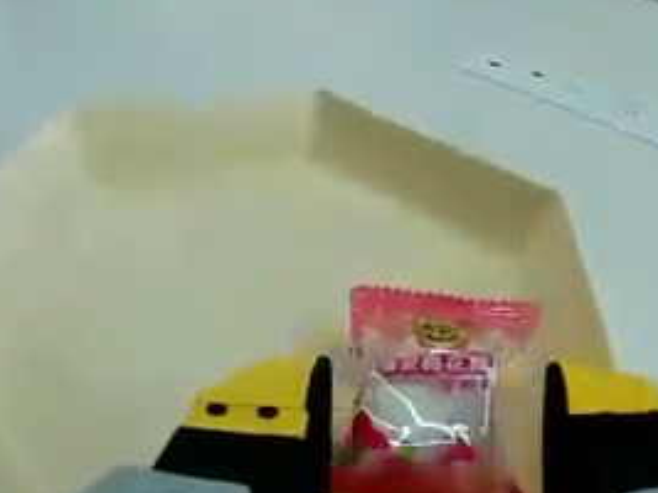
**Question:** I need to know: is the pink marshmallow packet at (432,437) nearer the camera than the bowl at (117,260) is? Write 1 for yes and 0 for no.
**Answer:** 1

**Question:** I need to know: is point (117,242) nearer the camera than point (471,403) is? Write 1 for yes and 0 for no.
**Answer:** 0

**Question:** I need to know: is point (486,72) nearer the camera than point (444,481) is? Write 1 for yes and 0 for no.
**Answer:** 0

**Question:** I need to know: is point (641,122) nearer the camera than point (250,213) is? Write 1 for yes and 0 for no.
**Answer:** 0

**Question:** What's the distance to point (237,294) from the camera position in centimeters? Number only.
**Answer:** 16.7

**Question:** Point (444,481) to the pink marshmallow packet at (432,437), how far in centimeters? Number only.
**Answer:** 1.1

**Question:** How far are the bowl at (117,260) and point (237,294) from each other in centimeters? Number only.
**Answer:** 4.5

